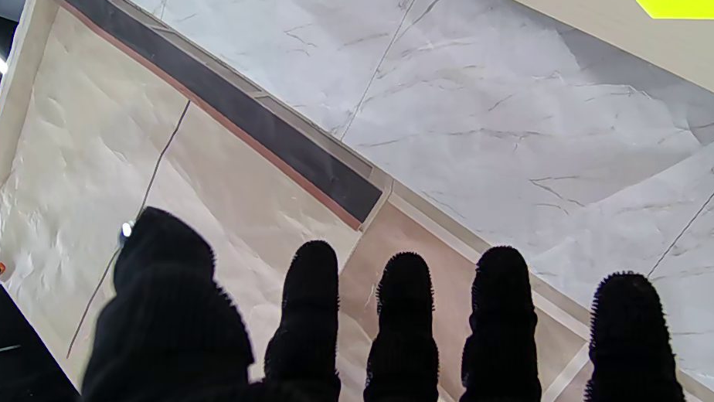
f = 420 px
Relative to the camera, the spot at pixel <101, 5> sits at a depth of 0.902m.
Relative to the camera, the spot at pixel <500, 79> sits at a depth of 0.544m.
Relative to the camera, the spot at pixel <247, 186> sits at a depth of 0.735m.
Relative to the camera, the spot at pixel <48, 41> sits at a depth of 0.990m.
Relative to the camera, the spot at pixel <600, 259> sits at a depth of 0.491m.
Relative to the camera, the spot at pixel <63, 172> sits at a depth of 0.969m.
